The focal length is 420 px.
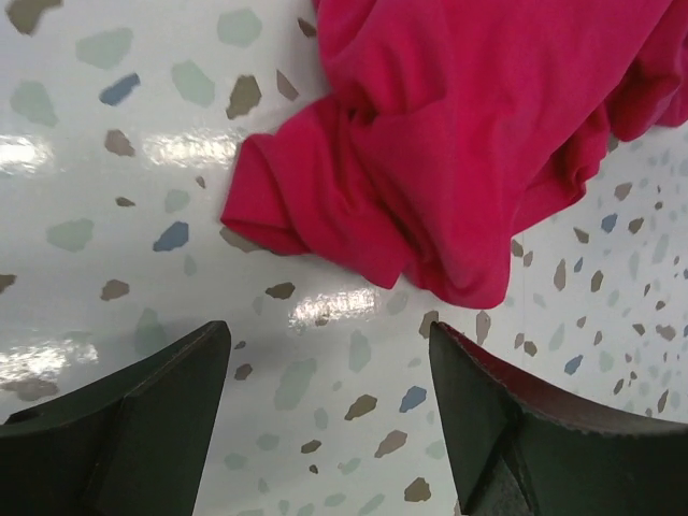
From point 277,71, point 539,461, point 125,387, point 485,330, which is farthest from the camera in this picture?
point 485,330

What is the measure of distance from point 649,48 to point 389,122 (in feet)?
0.531

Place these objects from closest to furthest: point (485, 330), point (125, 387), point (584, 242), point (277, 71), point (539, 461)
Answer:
point (539, 461) < point (125, 387) < point (277, 71) < point (485, 330) < point (584, 242)

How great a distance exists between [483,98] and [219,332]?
14.4cm

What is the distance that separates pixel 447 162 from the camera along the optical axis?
0.509ft

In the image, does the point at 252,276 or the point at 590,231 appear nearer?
the point at 252,276

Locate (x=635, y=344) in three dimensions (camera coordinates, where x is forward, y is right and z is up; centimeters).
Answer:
(32.2, 22.1, -6.5)

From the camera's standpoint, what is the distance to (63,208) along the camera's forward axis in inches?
5.93

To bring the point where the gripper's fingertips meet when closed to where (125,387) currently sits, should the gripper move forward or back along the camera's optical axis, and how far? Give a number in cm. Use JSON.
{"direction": "back", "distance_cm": 6.2}

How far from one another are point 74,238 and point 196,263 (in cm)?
4.4

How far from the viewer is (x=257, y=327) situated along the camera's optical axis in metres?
0.187

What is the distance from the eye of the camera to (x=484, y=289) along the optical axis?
0.652 ft

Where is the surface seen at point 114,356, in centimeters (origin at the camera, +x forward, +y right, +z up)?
(16.3, -9.3, -3.7)

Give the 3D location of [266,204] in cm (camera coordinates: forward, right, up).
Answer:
(16.9, -3.4, 2.3)

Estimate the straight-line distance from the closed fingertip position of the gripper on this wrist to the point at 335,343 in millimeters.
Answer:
59

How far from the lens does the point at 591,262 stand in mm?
288

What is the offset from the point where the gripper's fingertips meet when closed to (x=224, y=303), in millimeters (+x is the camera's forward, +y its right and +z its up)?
(31, -46, 6)

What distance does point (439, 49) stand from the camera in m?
0.144

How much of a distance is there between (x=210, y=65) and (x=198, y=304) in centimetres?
9.8

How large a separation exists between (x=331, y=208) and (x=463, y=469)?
0.104 m

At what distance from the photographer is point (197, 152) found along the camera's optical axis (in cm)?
16.9

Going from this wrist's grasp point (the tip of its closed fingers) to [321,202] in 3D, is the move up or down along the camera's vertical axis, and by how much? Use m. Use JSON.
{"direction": "up", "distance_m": 0.048}

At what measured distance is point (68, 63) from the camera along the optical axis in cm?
14.7

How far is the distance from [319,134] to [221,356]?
0.096m

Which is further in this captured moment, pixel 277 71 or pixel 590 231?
pixel 590 231

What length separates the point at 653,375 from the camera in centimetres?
33.7

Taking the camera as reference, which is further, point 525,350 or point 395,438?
point 525,350
